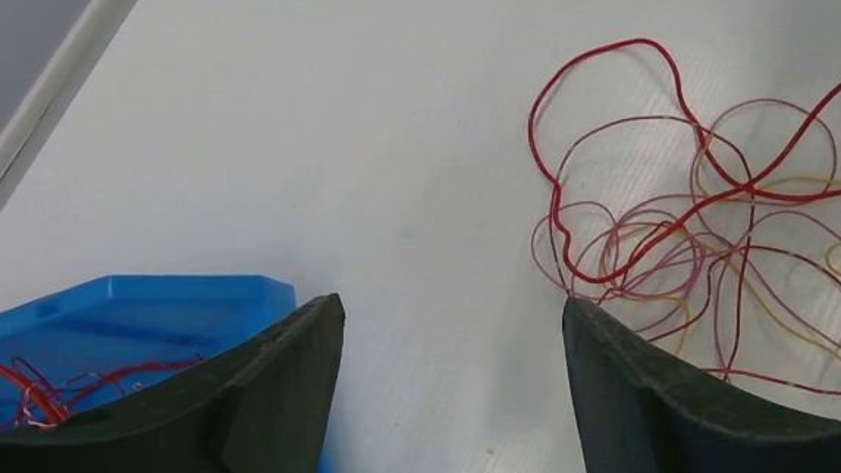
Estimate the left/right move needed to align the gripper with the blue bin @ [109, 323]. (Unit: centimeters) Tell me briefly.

Approximately 15.7 centimeters to the left.

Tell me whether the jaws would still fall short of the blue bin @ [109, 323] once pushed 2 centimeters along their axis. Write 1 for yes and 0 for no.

1

